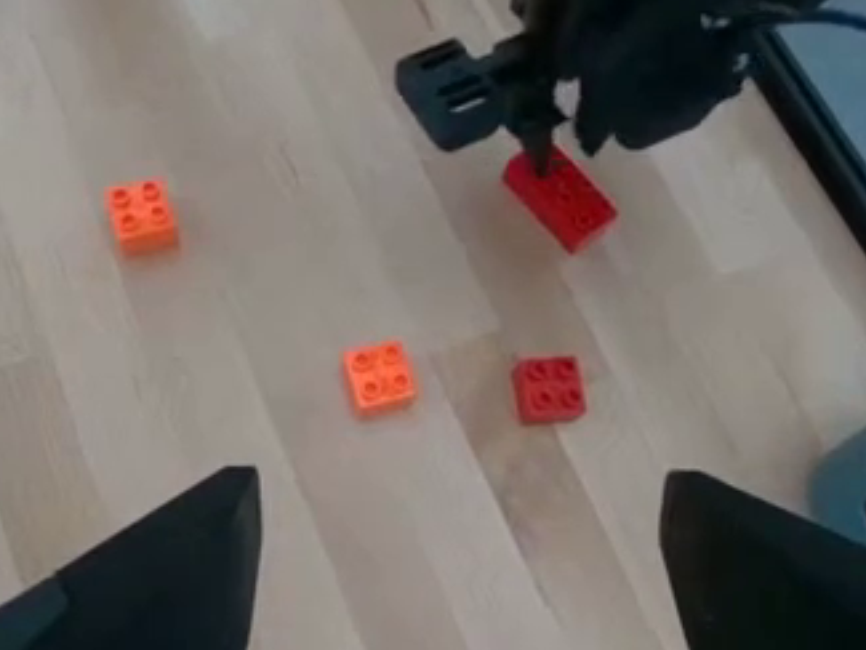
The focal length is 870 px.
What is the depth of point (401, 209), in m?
0.506
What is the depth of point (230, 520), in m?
0.090
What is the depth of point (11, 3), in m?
0.518
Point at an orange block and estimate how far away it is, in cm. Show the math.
Location: (377, 366)
Edges: (372, 347), (388, 409)
Size in pixels = √((388 − 372)² + (409 − 347)²) = 64 px
Actual size ≈ 3.4 cm
Distance from the camera = focal length × actual size ÷ size in pixels = 870 × 3.4 ÷ 64 = 46.2 cm
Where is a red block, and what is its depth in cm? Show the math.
Location: (544, 379)
Edges: (516, 393), (583, 387)
Size in pixels = √((583 − 516)² + (393 − 387)²) = 67 px
Actual size ≈ 3.5 cm
Distance from the camera = focal length × actual size ÷ size in pixels = 870 × 3.5 ÷ 67 = 45.4 cm
